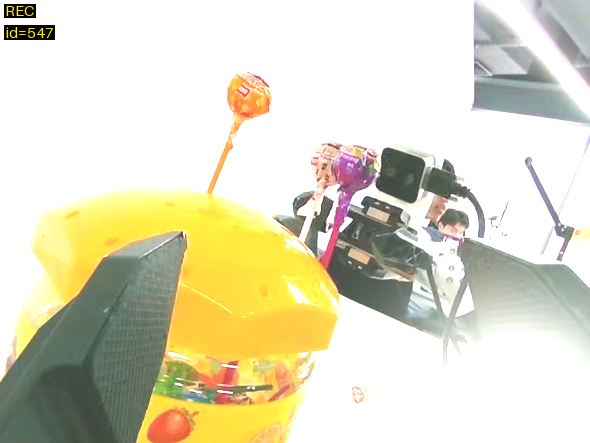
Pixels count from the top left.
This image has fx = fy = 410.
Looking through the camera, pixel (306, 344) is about 16.8 cm away.
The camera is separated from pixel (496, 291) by 8.6 cm.
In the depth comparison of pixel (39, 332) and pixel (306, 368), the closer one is pixel (39, 332).
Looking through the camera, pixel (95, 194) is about 18.3 cm away.
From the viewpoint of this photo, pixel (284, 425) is 17.7 cm away.
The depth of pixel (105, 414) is 6.2 cm.
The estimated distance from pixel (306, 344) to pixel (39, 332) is 12.1 cm.
